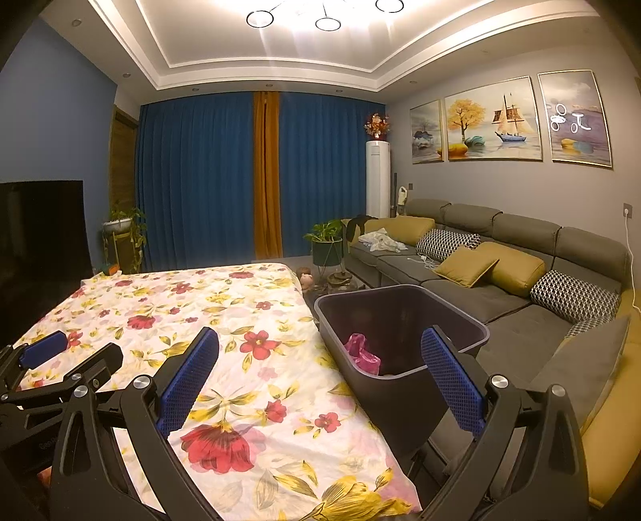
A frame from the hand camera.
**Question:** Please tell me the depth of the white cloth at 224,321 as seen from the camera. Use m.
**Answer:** 0.46 meters

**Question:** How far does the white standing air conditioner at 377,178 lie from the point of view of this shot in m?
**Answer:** 3.23 meters

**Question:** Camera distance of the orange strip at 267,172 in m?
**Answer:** 3.05 meters

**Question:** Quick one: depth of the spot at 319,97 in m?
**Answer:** 2.98 meters

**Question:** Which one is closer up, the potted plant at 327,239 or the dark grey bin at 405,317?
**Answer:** the dark grey bin

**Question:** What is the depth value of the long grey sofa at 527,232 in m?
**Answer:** 1.40 meters

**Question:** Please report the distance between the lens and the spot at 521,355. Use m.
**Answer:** 0.71 meters

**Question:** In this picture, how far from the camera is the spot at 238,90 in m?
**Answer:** 2.61 meters

